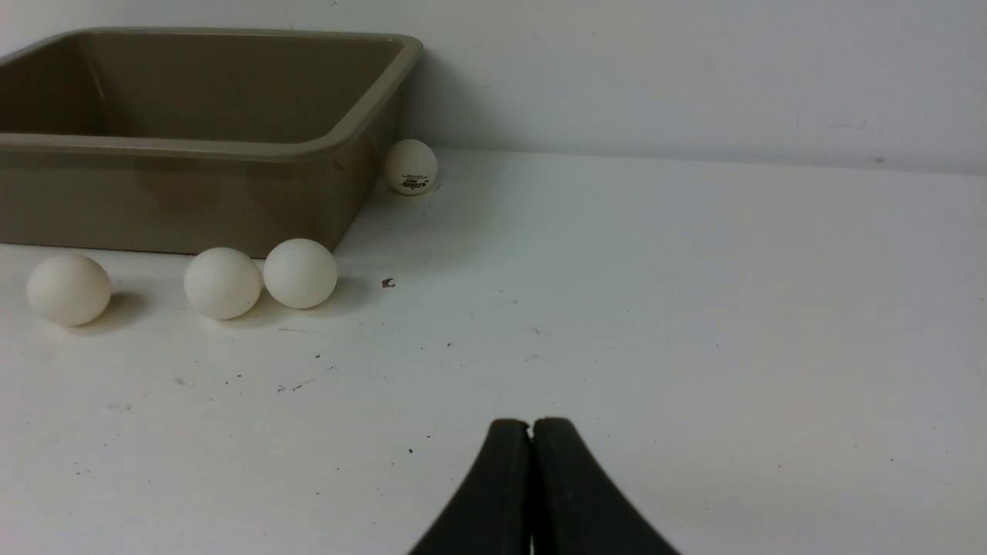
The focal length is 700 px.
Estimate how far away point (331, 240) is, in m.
0.451
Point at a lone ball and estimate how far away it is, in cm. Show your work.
Position in the image: (69, 289)
Edge pixels: (53, 321), (85, 257)
Span in the image = sqrt((85 - 53)^2 + (321 - 257)^2) = 72 px
Physical span ≈ 3.9 cm
Depth = focal length * physical span / span in the image = 700 * 3.9 / 72 = 37.9 cm
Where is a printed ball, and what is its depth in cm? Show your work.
Position in the image: (412, 167)
Edge pixels: (411, 139), (411, 196)
Span in the image = 196 - 139 = 57 px
Physical span ≈ 4.1 cm
Depth = focal length * physical span / span in the image = 700 * 4.1 / 57 = 50.4 cm
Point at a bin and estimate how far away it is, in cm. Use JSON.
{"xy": [193, 201], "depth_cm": 42.0}
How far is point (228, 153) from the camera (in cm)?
37.4
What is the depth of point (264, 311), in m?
0.407
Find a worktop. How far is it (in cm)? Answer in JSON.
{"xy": [694, 324], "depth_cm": 39.2}
